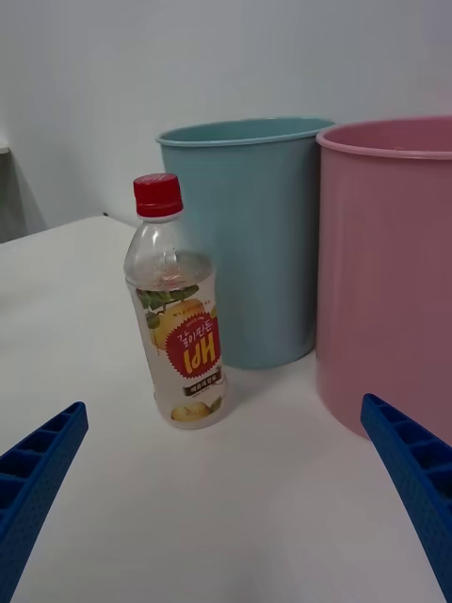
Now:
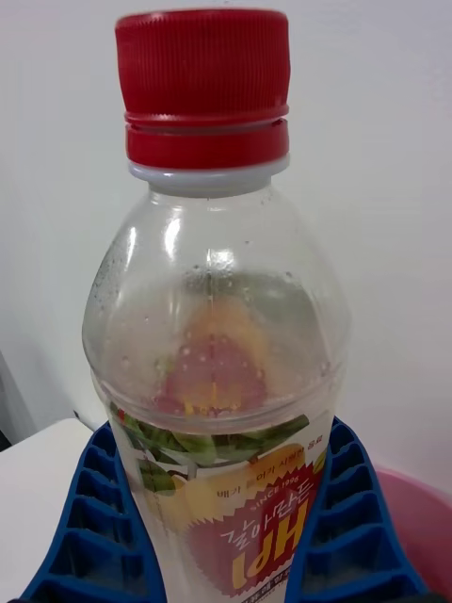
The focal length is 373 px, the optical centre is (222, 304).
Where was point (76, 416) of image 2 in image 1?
[105, 215]
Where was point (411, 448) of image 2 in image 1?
out of view
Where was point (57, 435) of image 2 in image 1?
[88, 225]
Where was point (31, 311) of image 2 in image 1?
[61, 95]
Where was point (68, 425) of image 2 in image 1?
[98, 219]
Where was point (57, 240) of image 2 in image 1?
out of view
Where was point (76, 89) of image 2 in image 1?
out of view
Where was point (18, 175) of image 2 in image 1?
out of view
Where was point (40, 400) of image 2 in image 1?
[65, 215]
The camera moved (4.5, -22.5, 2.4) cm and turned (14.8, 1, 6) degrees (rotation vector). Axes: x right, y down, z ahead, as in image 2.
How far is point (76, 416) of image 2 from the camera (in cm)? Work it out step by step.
In image 1: (105, 215)
Lens distortion: small
Without the rotation = (105, 215) rotated by (-14.8, -1, -6) degrees = (97, 325)
Disparity in y = 325 - 416 = -91 px
Pixels from centre = 325 - 304 = 21 px
Depth = (focal length × move down - pixels from centre × move ahead) / disparity = (373 × (-22.5) - 21 × 2.4) / (-91) = (-8392.5 - 50.4) / (-91) = -8442.9 / (-91) = 92.8 cm
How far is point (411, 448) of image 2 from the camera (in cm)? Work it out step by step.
In image 1: out of view, so can't triangulate
Depth by eye ≈ 27.7 cm
